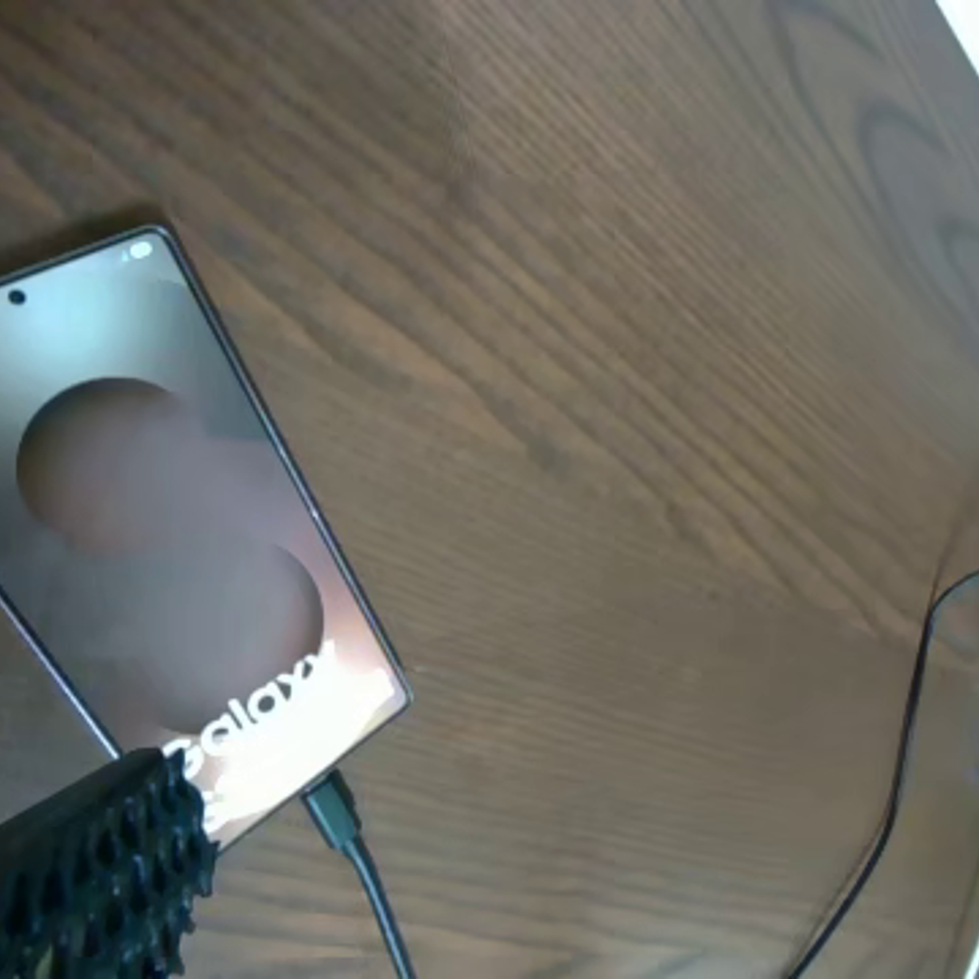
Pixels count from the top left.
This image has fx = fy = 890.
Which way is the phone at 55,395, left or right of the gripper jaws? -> left
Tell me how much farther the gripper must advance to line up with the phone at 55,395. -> 12.9 cm
